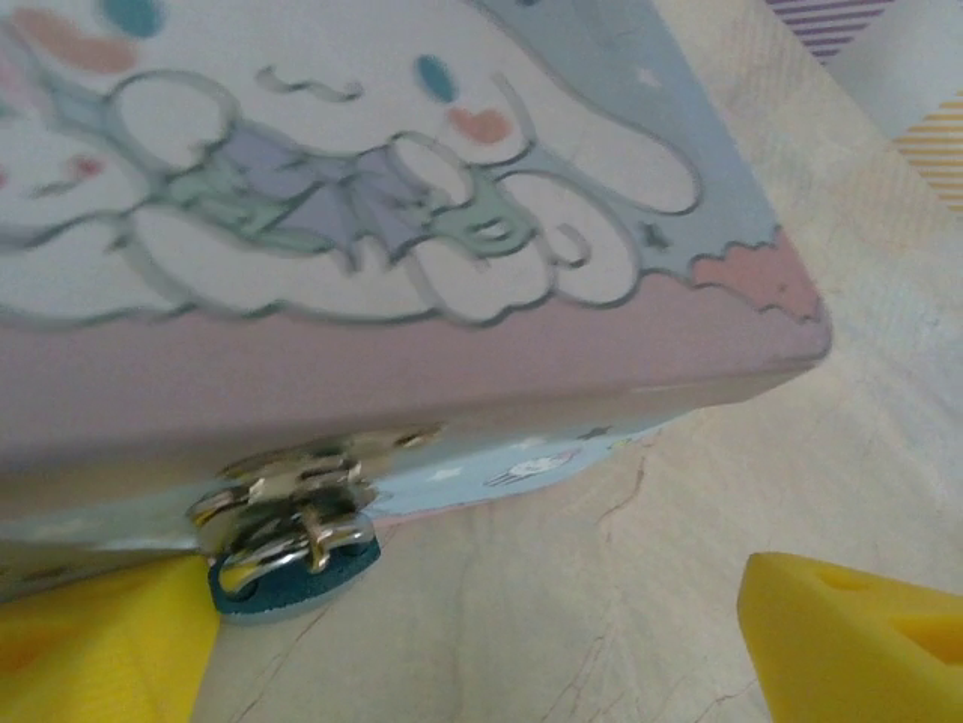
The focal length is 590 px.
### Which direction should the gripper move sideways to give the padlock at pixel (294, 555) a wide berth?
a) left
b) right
b

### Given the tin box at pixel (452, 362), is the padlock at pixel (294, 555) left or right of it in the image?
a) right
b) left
b

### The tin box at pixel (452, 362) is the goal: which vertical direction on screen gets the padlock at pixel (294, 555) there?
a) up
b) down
a

